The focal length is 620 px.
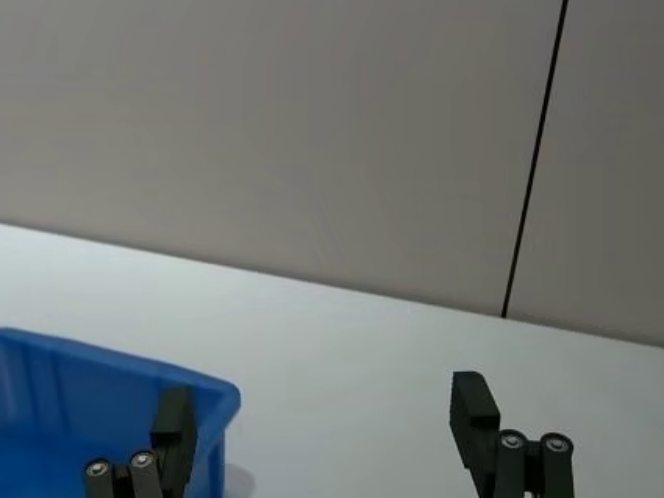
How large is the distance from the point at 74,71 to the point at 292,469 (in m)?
0.441

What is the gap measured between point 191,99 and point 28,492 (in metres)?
0.366

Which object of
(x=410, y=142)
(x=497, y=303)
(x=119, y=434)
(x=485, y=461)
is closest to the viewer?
(x=485, y=461)

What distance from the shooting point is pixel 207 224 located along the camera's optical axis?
2.058 feet

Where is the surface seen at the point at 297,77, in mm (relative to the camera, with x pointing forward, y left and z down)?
(545, 31, -153)

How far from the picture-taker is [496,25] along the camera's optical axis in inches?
19.23

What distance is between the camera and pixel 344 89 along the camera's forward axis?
53.9cm

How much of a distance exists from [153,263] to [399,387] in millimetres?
292

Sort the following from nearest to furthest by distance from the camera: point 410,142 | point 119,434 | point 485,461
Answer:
point 485,461, point 119,434, point 410,142

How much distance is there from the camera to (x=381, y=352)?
0.514m

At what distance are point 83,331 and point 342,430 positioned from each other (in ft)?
0.785

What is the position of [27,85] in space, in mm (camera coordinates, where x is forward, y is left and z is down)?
(614, 313, -169)

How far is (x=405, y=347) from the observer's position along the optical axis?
52.3cm

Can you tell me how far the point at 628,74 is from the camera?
47.6cm

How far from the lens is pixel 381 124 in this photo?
54.3 centimetres

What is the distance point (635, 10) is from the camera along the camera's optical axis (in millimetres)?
458

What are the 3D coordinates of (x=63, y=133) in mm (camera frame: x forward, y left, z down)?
(626, 280, -121)

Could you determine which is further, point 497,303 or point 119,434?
point 497,303

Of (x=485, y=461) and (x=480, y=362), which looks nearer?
(x=485, y=461)

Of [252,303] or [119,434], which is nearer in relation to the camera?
[119,434]

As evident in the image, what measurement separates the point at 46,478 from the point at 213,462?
0.110 metres

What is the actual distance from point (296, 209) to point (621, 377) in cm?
31.5

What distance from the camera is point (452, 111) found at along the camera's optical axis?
20.60 inches
